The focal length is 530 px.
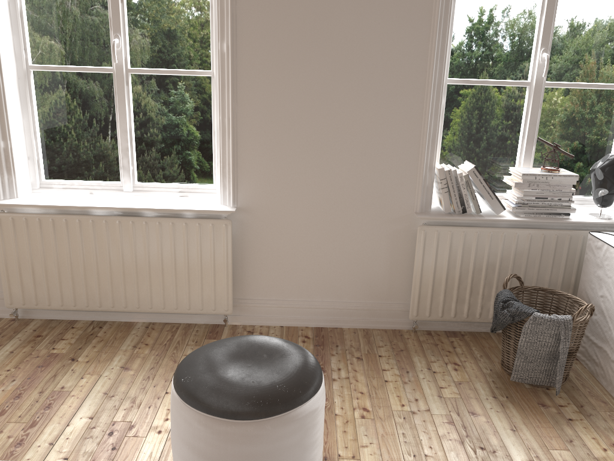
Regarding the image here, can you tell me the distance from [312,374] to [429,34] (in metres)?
1.70

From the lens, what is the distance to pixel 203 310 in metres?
2.85

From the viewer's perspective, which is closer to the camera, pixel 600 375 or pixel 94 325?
pixel 600 375

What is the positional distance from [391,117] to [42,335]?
2106 mm

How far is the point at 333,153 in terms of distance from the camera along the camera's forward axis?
106 inches

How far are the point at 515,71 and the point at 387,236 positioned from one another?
109cm

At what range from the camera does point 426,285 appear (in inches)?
111

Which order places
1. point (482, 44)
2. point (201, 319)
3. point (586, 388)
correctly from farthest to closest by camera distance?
point (201, 319)
point (482, 44)
point (586, 388)

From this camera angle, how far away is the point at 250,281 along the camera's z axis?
2888 mm

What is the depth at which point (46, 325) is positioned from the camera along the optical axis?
9.40ft

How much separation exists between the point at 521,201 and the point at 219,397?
74.9 inches

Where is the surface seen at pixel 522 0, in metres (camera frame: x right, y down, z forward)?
(1.08, -1.16, 2.67)

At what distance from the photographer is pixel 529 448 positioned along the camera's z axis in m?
2.04

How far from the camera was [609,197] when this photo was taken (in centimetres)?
271

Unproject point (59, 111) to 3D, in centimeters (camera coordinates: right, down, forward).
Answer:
(-132, -63, 283)

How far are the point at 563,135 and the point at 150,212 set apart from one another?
2.23 meters

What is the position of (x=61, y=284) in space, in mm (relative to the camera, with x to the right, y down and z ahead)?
(-1299, 287, 2812)

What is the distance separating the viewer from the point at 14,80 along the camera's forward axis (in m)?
2.71

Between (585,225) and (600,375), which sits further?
(585,225)

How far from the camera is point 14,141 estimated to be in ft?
8.97

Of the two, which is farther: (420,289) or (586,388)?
(420,289)

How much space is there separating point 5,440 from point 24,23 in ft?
6.52

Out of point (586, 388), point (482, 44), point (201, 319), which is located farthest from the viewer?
point (201, 319)
